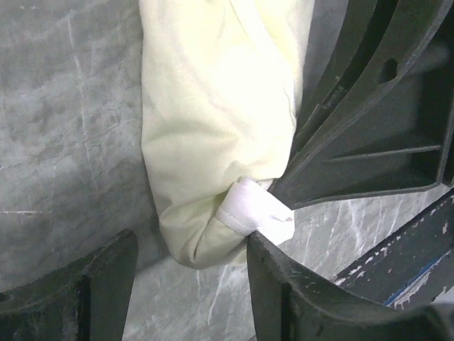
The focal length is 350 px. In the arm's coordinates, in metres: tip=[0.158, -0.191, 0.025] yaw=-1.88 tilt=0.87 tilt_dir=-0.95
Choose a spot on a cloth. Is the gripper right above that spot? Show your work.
Cloth: at (224, 46)
Spot straight below the gripper: (187, 234)
Gap right in the image: about 0.019 m
Gap up in the image: about 0.079 m
Image right, in the arm's axes = (cos(yaw), sin(yaw)) = (cos(-1.88), sin(-1.88)) = (-0.304, -0.953)
Image up, in the arm's axes = (-sin(yaw), cos(yaw)) = (0.953, -0.304)
Move = gap right * image right + gap up * image up = 0.019 * (-0.304, -0.953) + 0.079 * (0.953, -0.304) = (0.070, -0.042) m
Goal = tip + move = (0.158, -0.191) + (0.070, -0.042) = (0.228, -0.233) m
Length of the move = sqrt(0.070^2 + (-0.042)^2) = 0.082 m
Lined up (within 0.02 m)? 0.082 >= 0.02, so no
